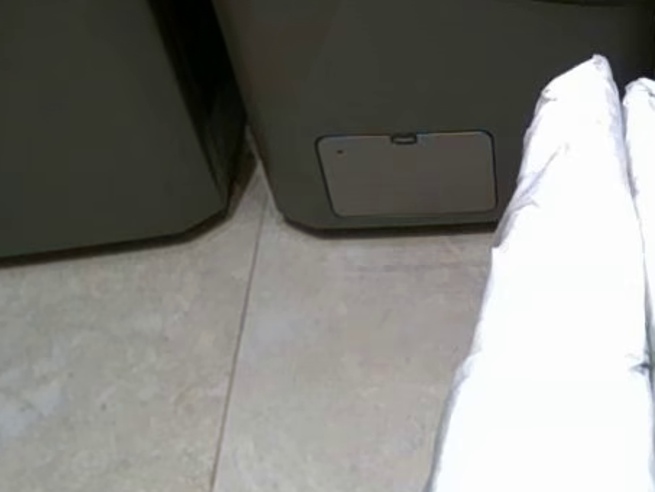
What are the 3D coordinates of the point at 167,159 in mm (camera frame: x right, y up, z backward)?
(-146, 83, -931)

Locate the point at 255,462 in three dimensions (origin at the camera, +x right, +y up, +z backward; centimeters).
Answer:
(-5.6, -18.0, -84.6)

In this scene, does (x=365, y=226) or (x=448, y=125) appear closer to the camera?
(x=448, y=125)

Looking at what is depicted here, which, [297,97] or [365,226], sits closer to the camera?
[297,97]

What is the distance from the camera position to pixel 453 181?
89.5 centimetres

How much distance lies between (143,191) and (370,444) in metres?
0.329

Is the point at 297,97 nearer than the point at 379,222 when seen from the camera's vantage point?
Yes

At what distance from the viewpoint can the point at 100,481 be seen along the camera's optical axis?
0.866 meters

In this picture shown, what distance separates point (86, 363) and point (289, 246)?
214 mm

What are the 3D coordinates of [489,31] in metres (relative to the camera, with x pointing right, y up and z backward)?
(0.131, 0.176, -0.755)

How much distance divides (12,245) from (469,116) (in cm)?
47.4

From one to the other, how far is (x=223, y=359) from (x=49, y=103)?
274 millimetres

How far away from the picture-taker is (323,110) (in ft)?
2.781

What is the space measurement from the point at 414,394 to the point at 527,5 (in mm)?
355

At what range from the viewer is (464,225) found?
963 mm

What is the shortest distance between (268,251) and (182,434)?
20.7cm

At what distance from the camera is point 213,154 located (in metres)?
0.968

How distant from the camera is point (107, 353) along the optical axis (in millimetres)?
952

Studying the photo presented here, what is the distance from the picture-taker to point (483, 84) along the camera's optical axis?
2.626ft

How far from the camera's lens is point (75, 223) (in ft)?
3.235

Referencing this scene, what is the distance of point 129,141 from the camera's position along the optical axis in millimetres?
904
